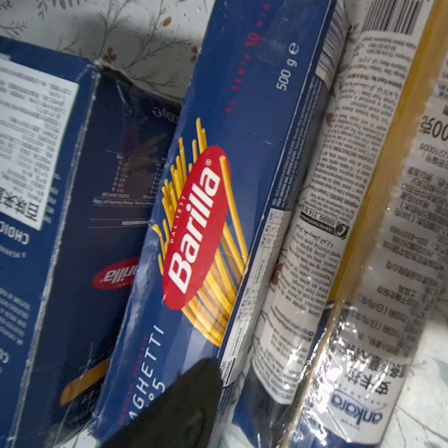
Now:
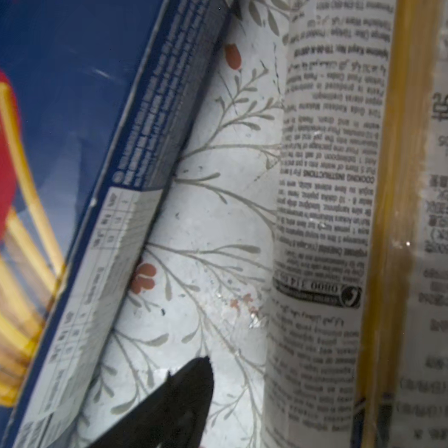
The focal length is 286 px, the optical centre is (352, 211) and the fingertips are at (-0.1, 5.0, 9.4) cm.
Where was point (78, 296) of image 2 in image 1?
[252, 278]
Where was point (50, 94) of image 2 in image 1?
[244, 158]
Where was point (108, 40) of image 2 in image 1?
[272, 124]
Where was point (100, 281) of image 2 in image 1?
[262, 269]
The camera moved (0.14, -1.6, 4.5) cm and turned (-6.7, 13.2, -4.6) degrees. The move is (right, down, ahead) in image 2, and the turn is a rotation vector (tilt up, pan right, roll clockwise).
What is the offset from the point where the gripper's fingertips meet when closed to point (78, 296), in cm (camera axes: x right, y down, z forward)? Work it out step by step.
Match in image 1: (252, 278)
Lens distortion: small
With the camera's turn undone = (252, 278) rotated by (6.7, -13.2, 4.6) degrees = (169, 237)
Parallax in x = 169 - 78 = 91 px
Pixels from centre = 169 - 352 = -183 px
Depth = (focal length * move right - pixels from centre * move ahead) / parallax = (286 * 0.14 - (-183) * 4.5) / 91 = (40.04 - (-823.5)) / 91 = 863.54 / 91 = 9.5 cm
Right of the camera: about -9.1 cm
Down from the camera: about 2.6 cm
Offset = (right, down, depth) - fingertips = (-9.1, 2.6, 9.5) - (-0.1, 5.0, 9.4) = (-9.0, -2.4, 0.1) cm
Between the fingers? no
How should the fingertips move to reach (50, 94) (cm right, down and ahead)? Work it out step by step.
Match in image 1: (244, 158)
Lens distortion: small
With the camera's turn undone = (244, 158) rotated by (6.7, -13.2, 4.6) degrees = (162, 100)
Parallax in x = 162 - 50 = 112 px
Pixels from centre = 162 - 352 = -190 px
Depth = (focal length * move right - pixels from centre * move ahead) / parallax = (286 * 0.14 - (-190) * 4.5) / 112 = (40.04 - (-855)) / 112 = 895.04 / 112 = 8.0 cm
Right of the camera: about -8.5 cm
Down from the camera: about -3.1 cm
Offset = (right, down, depth) - fingertips = (-8.5, -3.1, 8.0) - (-0.1, 5.0, 9.4) = (-8.4, -8.1, -1.4) cm
Between the fingers? no
